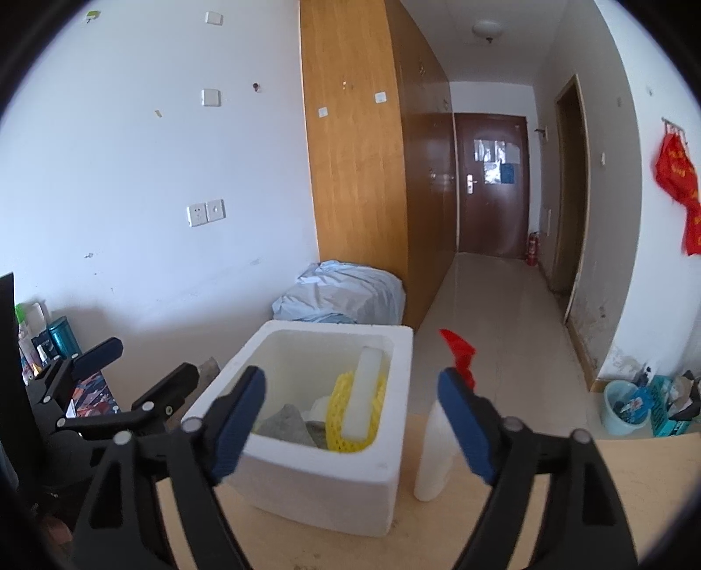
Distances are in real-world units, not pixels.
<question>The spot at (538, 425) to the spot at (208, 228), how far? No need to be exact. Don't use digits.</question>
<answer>One hundred seventy-six centimetres</answer>
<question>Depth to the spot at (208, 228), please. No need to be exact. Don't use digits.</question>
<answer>Ninety-seven centimetres</answer>
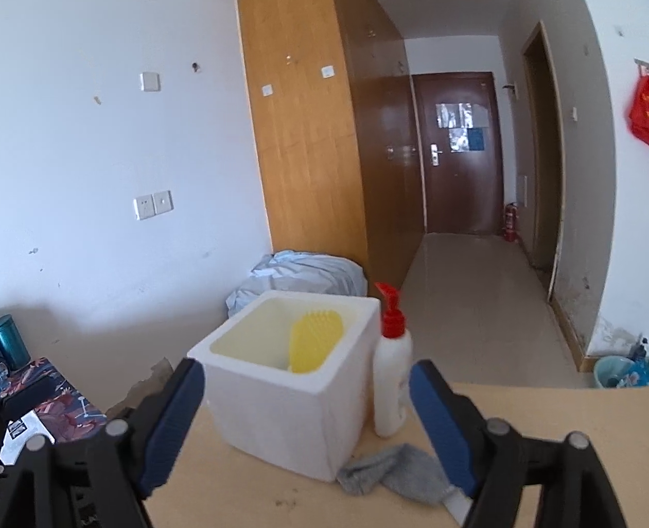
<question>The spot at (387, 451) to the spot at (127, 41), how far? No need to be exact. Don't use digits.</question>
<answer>One hundred forty-nine centimetres</answer>
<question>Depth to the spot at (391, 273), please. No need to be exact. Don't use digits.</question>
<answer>Two hundred sixteen centimetres</answer>
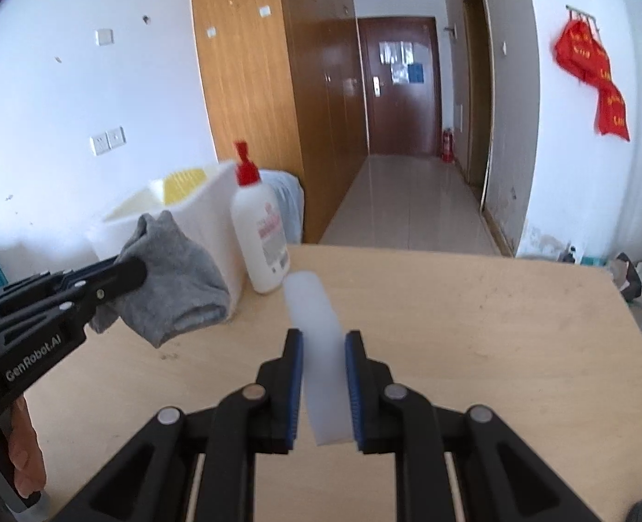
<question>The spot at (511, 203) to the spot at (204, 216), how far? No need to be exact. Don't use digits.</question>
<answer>One hundred seventy-three centimetres</answer>
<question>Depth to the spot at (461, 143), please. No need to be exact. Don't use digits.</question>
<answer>Two hundred seventy-six centimetres</answer>
